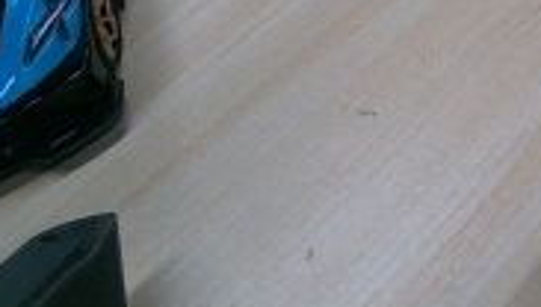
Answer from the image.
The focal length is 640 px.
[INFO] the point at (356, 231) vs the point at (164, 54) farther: point at (164, 54)
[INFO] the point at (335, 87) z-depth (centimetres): 13
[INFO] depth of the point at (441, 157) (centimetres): 12
